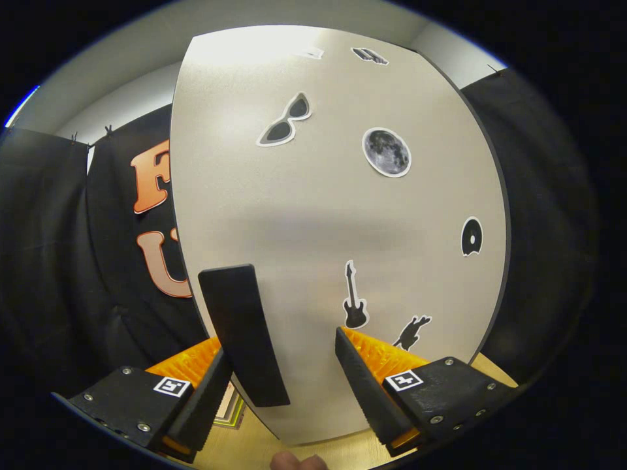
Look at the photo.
estimated 3D distance, the point at (136,177) to the point at (319,89): 87 cm
camera-to-point at (266,154) distance: 14 cm
direct distance the point at (139,269)–the point at (403,307): 85 cm
the point at (332,148) camera depth: 15 cm
camera depth of the point at (136,177): 62 cm
